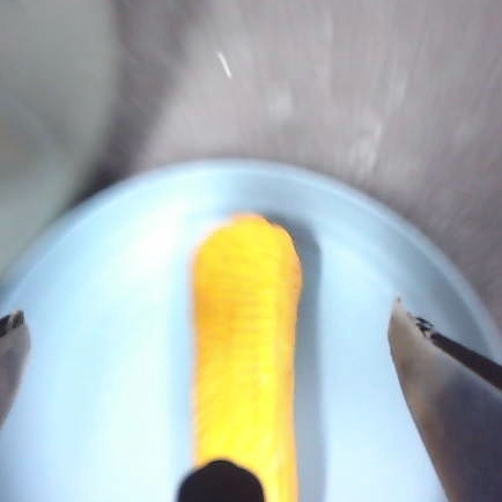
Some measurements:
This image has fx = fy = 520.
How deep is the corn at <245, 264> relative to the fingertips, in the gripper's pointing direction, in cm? 4.8 cm from the fingertips.
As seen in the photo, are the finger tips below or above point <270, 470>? In the photo, the finger tips are above point <270, 470>.
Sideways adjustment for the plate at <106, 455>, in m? For the plate at <106, 455>: 0.019 m left.
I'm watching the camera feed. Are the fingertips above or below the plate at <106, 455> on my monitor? In the frame, the fingertips are above the plate at <106, 455>.
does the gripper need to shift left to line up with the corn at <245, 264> No.
